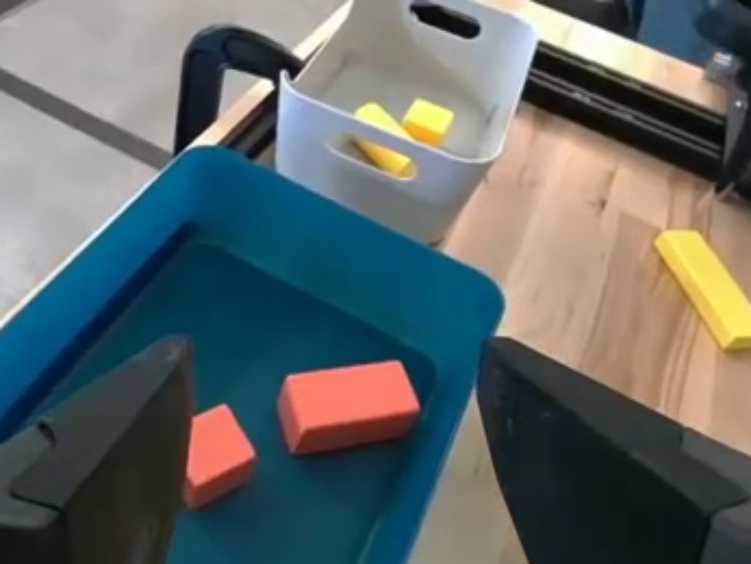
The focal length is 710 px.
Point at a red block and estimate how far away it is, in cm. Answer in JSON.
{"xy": [350, 406], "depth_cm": 33.2}
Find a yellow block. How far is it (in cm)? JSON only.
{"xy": [730, 317], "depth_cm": 43.8}
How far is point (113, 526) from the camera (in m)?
0.071
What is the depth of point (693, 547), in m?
0.060
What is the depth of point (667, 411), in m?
0.399
